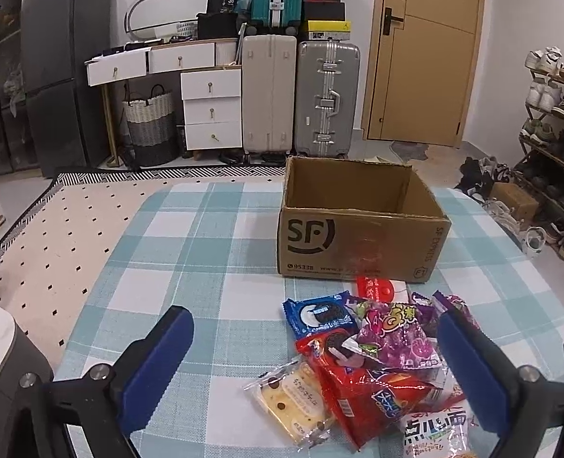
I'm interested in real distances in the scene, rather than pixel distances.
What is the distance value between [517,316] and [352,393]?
0.292m

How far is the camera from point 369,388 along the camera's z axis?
0.198 metres

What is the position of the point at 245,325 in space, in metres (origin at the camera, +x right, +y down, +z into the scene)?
(-0.042, 0.109, 0.324)

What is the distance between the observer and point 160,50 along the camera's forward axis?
136.1 cm

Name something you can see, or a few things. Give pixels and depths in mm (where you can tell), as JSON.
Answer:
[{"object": "clear-wrapped cake slice", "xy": [292, 404]}, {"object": "table", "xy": [208, 239], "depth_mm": 452}, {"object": "blue Oreo packet", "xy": [321, 315], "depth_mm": 303}, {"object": "red crisp bag", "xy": [374, 399], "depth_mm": 192}, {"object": "open cardboard SF Express box", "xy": [355, 230], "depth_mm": 330}]

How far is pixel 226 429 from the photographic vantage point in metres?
0.222

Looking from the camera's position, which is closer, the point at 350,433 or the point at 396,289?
the point at 350,433

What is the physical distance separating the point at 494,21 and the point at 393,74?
1.093 metres

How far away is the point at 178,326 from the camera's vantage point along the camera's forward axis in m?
0.100

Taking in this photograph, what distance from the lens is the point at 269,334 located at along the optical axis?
0.316 meters

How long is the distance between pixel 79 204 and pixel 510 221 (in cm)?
226.3

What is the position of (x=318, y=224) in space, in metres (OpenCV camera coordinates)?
(0.040, -0.005, 0.331)

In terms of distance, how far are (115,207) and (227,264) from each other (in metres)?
1.272

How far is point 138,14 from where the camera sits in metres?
1.536

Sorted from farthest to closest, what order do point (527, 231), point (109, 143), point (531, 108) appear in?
point (109, 143) → point (531, 108) → point (527, 231)

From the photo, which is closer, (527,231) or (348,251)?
(348,251)

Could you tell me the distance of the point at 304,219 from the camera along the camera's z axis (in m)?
0.330

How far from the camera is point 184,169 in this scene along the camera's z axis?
1.729 meters
